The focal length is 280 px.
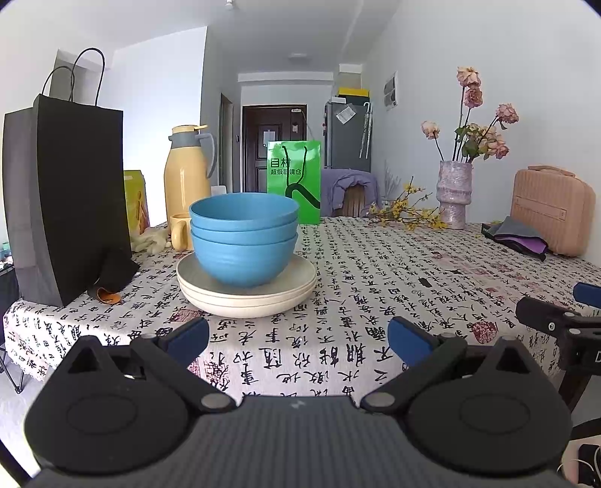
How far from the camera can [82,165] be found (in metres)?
0.358

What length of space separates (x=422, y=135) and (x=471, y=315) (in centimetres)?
195.5

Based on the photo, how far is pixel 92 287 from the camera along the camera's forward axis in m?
0.361

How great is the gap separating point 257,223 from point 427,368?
0.877 ft

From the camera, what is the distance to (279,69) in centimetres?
409.6

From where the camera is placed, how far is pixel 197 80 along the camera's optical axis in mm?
2606

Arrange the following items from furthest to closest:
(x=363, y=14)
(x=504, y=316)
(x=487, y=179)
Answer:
1. (x=363, y=14)
2. (x=487, y=179)
3. (x=504, y=316)

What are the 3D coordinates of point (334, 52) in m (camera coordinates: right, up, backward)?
(0.512, 2.845, -3.302)

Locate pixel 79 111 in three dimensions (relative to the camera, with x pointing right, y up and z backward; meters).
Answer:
(-0.374, 0.236, -0.323)

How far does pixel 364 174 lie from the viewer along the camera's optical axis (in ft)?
5.047

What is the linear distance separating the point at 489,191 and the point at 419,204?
2.908ft

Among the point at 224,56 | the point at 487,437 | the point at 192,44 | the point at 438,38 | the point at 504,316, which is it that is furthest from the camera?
the point at 224,56

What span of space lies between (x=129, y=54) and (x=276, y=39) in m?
1.945

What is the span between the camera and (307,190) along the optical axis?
893mm

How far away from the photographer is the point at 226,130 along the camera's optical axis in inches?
164.21

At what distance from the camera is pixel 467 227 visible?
0.931 meters

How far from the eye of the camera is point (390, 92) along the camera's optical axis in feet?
7.696

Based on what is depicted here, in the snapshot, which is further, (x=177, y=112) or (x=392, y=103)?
(x=177, y=112)

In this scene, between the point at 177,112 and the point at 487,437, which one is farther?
the point at 177,112

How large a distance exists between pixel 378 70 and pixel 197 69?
2.107 meters

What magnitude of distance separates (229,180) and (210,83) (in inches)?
71.86

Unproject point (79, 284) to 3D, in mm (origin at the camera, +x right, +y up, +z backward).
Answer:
(-367, -58, -361)

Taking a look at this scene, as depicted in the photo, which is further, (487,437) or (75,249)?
(75,249)
